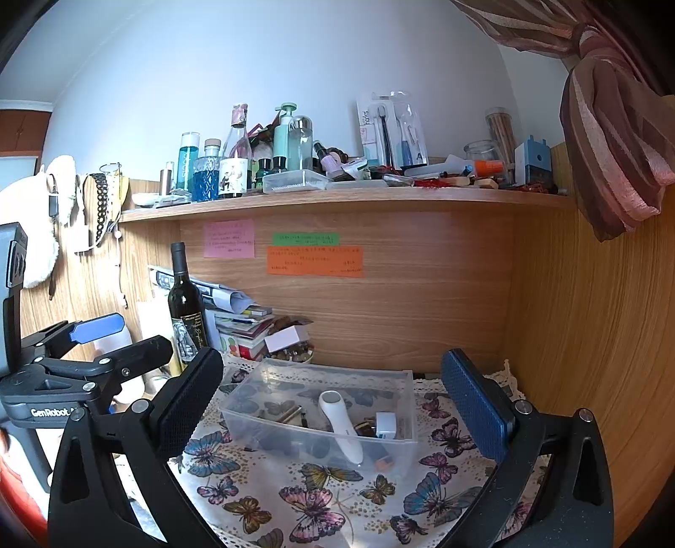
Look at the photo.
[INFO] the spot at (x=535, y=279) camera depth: 34 cm.
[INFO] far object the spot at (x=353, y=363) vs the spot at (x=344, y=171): The spot at (x=353, y=363).
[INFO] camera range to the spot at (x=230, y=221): 56 cm.
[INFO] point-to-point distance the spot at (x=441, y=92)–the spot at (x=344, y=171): 37 cm.
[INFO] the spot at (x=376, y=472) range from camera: 26 cm.
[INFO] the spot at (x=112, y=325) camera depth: 17 cm.
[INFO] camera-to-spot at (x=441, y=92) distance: 42 cm.
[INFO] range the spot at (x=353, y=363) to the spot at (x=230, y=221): 43 cm.
